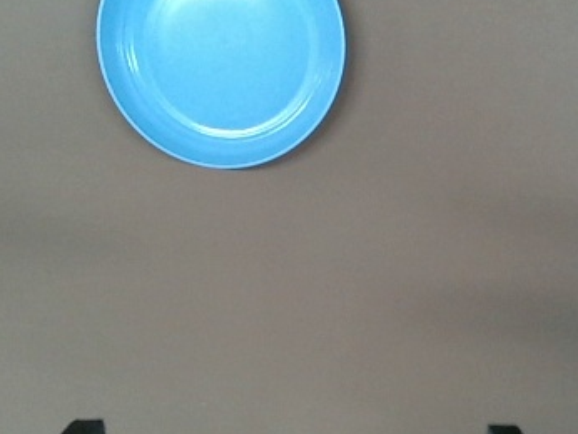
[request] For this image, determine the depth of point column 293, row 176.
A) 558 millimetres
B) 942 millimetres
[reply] A
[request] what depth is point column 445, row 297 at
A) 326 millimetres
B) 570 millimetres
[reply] B
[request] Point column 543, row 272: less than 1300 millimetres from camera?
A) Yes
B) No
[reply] A
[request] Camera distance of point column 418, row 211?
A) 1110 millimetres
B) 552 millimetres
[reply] B
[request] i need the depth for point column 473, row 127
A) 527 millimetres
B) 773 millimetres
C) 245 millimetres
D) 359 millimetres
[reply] A
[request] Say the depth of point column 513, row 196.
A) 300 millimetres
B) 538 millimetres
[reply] B
